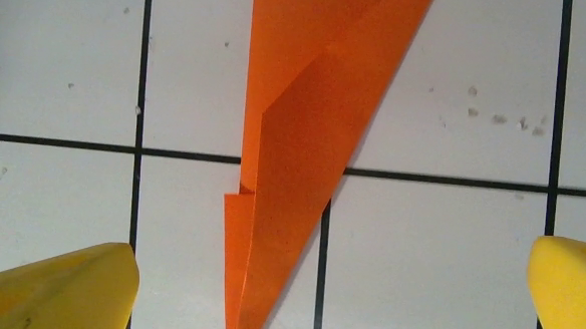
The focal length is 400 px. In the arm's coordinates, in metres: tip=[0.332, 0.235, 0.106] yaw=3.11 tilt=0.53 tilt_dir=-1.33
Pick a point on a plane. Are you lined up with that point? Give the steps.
Plane: pixel (312, 142)
Spot straight below the gripper: (359, 199)
Error right in the picture: about -0.019 m
Error up in the picture: about 0.027 m
Picture right, in the arm's axes = (cos(yaw), sin(yaw)) = (cos(3.11), sin(3.11)) = (-1.000, 0.032)
Picture up, in the arm's axes = (-sin(yaw), cos(yaw)) = (-0.032, -1.000)
Move = error right * picture right + error up * picture up = -0.019 * (-1.000, 0.032) + 0.027 * (-0.032, -1.000) = (0.018, -0.028) m
Target = tip + move = (0.332, 0.235) + (0.018, -0.028) = (0.350, 0.207) m
Length of the move = sqrt(0.018^2 + (-0.028)^2) = 0.033 m
Lined up (within 0.02 m)? 0.033 >= 0.02, so no
